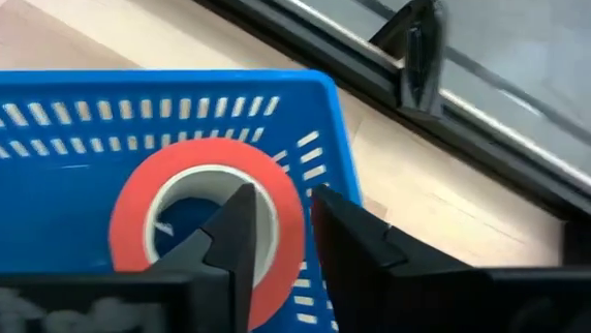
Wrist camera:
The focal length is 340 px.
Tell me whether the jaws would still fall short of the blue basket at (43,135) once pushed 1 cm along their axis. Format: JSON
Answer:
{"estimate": true}
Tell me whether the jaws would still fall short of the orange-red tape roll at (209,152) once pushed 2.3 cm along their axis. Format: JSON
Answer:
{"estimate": false}
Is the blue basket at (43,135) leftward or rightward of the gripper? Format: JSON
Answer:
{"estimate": "left"}
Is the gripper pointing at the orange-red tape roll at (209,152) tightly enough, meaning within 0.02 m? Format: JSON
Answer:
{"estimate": false}
